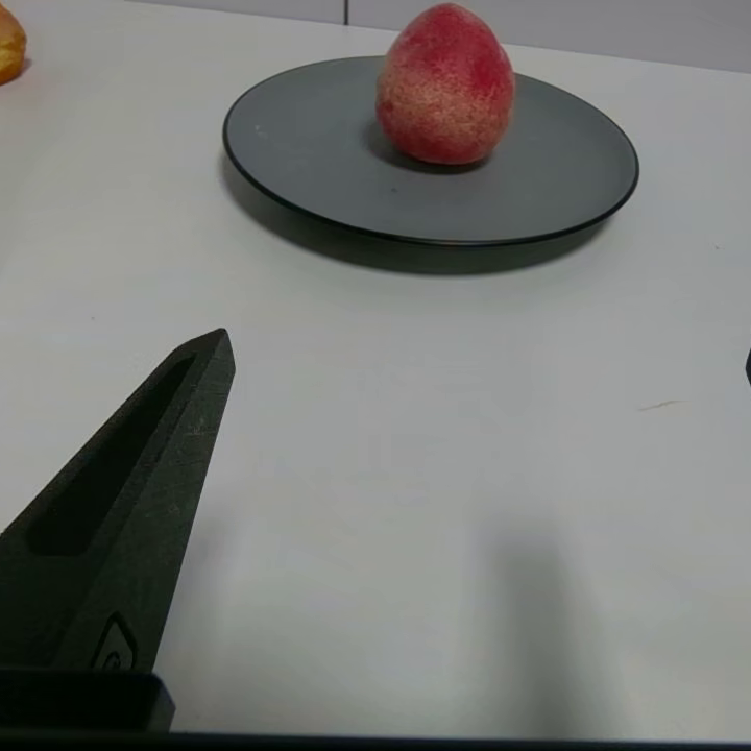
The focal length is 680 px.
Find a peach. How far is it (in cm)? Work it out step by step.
Pixel: (445, 79)
Opposite edges: (386, 56), (509, 118)
Apparent size = sqrt((509 - 386)**2 + (118 - 56)**2) = 138 px
Actual size ~ 7.2 cm
Depth = focal length * actual size / apparent size = 680 * 7.2 / 138 = 35.5 cm
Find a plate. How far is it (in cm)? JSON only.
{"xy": [311, 149], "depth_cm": 37.6}
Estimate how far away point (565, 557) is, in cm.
21.7
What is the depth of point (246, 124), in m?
0.364
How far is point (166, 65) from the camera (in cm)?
46.7
